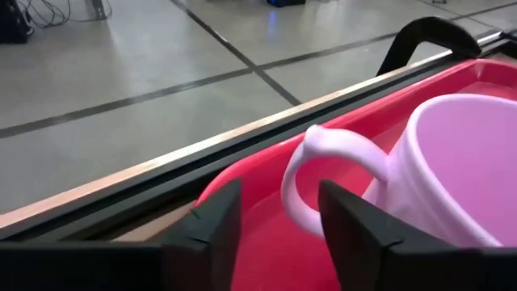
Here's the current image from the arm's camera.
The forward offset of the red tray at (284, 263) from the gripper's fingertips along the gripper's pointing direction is 0.015 meters.
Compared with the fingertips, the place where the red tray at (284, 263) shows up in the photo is lower.
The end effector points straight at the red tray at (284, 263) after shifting 0.003 meters to the right and 0.051 meters down.
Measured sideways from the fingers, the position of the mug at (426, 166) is 0.037 meters to the right.
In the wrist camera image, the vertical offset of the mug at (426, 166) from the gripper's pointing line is 0.025 meters up.
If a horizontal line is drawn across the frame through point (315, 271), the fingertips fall above it.
